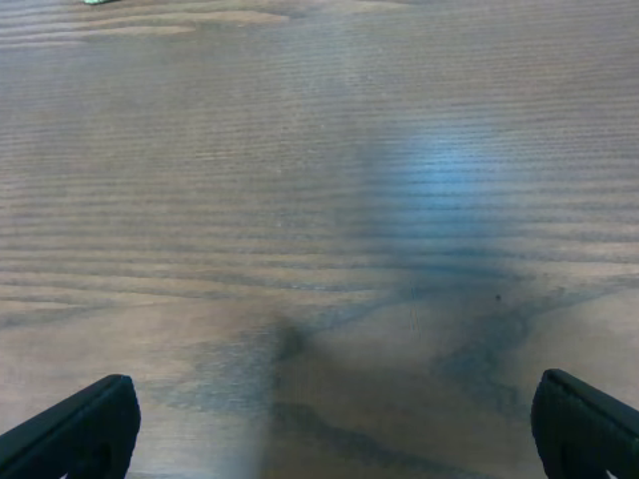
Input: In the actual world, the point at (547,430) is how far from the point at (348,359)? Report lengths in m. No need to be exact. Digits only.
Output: 0.10
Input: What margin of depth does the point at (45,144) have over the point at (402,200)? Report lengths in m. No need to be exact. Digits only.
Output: 0.04
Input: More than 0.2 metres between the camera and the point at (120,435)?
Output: no
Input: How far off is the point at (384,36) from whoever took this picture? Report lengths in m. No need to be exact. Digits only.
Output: 0.25
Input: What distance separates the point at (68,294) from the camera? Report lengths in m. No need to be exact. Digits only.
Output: 0.20
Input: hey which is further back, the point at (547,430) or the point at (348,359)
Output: point at (348,359)
